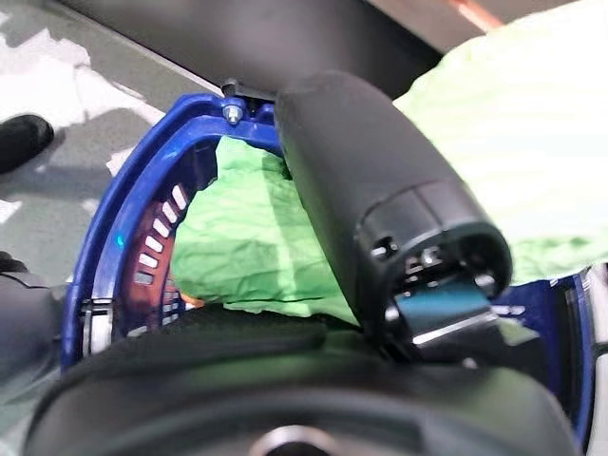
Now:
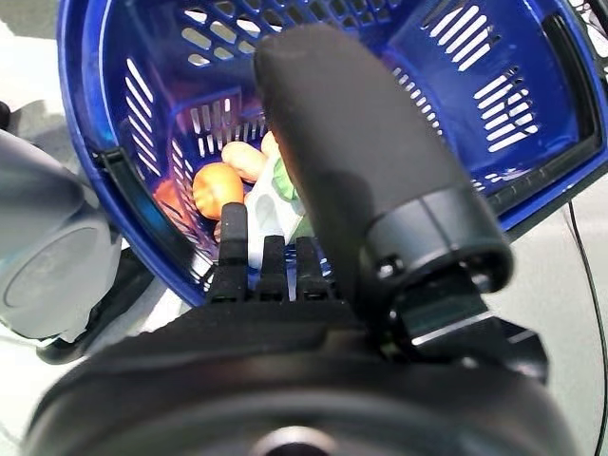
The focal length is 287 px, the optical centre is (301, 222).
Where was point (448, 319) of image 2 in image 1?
on the gripper
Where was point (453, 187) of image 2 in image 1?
on the gripper
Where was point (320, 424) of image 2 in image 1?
on the gripper
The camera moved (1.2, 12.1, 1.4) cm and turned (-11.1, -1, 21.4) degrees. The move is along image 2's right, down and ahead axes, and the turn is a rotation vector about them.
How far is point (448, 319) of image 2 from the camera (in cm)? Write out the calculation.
In image 1: it moves with the camera, so can't triangulate
Depth by eye ≈ 5.2 cm
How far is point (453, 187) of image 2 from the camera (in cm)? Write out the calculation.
In image 1: it moves with the camera, so can't triangulate
Depth by eye ≈ 5.5 cm
